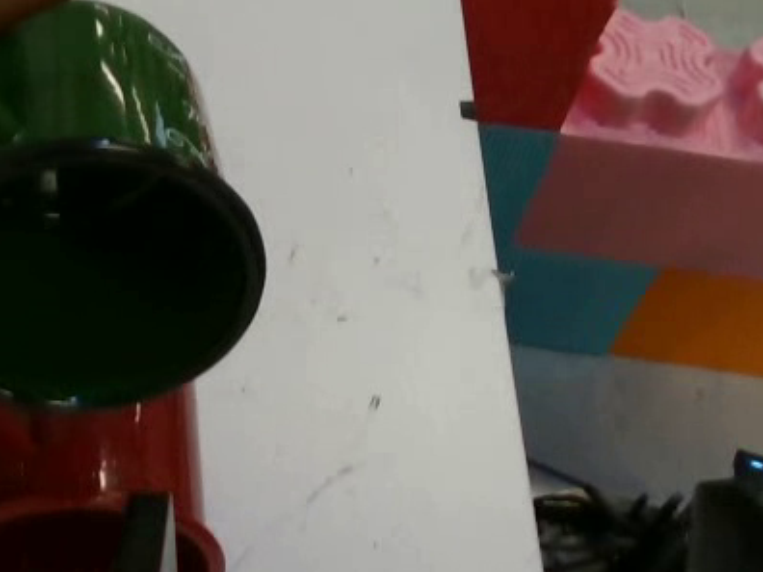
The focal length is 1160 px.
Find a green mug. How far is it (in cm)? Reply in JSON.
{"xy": [83, 268], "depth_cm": 33.4}
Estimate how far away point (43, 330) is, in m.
0.32
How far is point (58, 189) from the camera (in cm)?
34.6
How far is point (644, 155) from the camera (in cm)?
104.8
